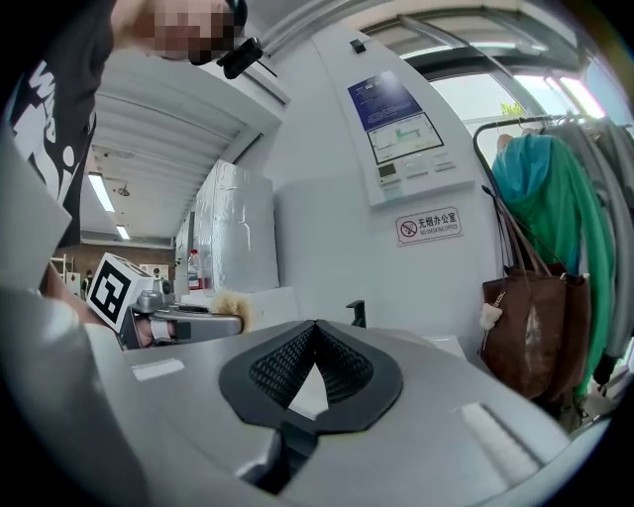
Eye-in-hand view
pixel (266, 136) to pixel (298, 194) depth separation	0.298 m
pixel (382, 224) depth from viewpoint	0.595 m
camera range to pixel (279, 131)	1.057 m
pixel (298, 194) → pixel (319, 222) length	0.246 m
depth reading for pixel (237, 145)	1.284 m
